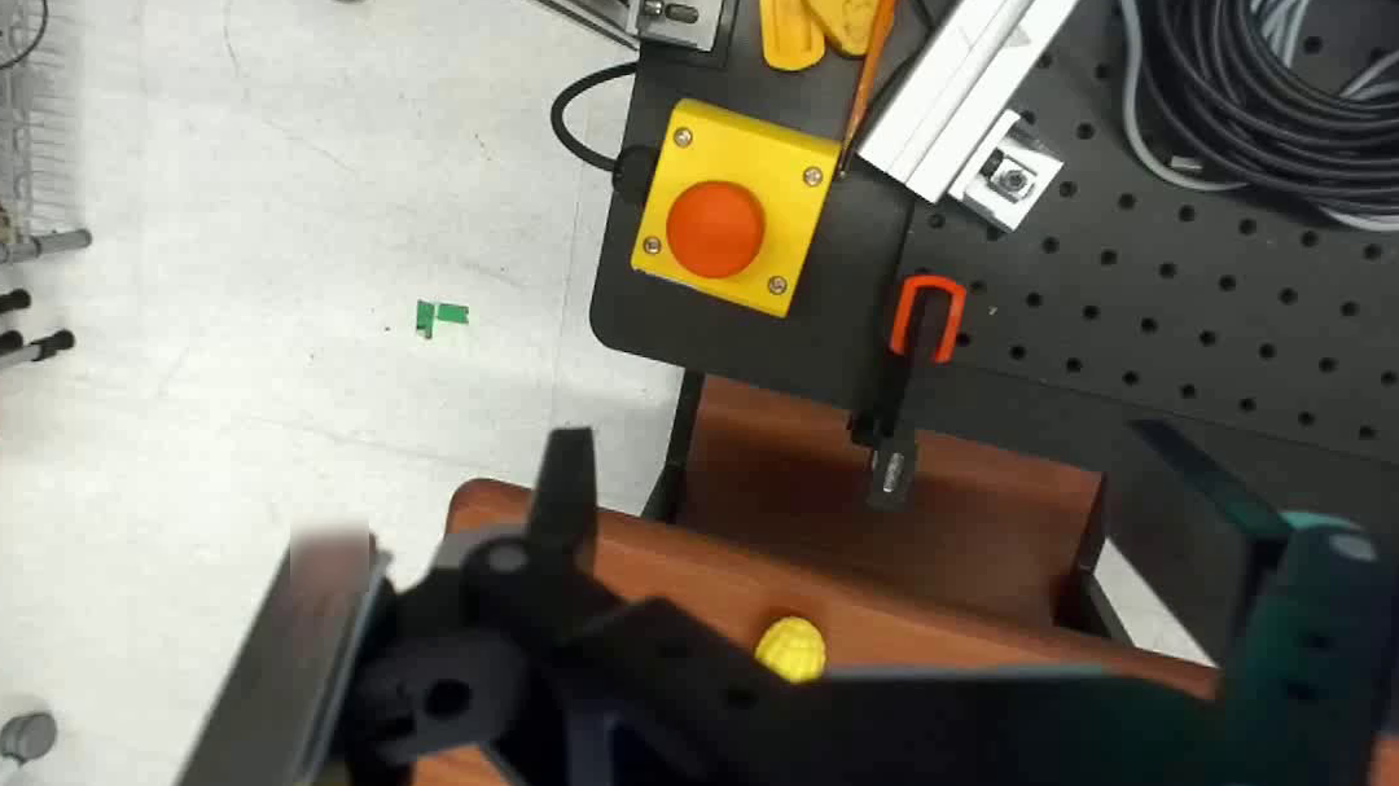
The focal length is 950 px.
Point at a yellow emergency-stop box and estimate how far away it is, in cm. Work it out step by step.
Pixel: (739, 207)
Endpoints: (706, 293), (758, 119)
Apparent size = sqrt((758 - 706)^2 + (293 - 119)^2) = 182 px
True size ≈ 8.5 cm
Distance = focal length * true size / apparent size = 950 * 8.5 / 182 = 44.4 cm
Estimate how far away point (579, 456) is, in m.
0.143
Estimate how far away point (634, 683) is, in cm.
8.6
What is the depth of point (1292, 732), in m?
0.078
